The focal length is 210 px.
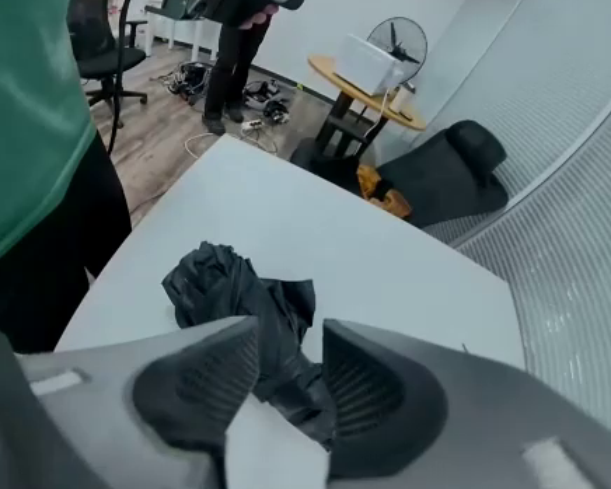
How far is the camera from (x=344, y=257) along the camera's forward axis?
1.212 ft

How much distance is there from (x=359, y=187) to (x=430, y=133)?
119.5 centimetres

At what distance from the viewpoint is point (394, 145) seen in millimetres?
1955

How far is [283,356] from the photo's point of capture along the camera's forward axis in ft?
0.664

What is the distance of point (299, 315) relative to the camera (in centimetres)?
25.9

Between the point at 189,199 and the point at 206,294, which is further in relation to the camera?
the point at 189,199

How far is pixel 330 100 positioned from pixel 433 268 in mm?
3046

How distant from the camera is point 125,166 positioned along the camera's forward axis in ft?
3.318

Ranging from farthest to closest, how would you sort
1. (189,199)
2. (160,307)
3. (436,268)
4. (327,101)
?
(327,101) → (436,268) → (189,199) → (160,307)

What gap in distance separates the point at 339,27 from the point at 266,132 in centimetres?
177.1

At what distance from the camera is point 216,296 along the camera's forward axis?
0.185 meters

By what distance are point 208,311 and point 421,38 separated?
301.1 cm

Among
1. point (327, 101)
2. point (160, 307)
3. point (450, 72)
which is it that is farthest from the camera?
point (327, 101)

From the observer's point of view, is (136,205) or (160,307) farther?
(136,205)

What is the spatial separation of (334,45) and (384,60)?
1.875 meters

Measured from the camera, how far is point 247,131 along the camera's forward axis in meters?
1.647

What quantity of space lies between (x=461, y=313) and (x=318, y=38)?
3104 mm

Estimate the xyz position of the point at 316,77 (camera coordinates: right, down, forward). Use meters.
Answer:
(0.172, -2.284, 2.377)

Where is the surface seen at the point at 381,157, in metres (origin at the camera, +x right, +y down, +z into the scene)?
(0.861, -0.945, 2.154)

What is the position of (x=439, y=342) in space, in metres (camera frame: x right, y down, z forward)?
(0.258, 0.196, 0.366)

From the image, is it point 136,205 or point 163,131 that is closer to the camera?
point 136,205

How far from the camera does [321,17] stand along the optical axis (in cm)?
168.6

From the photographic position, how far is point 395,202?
0.945m
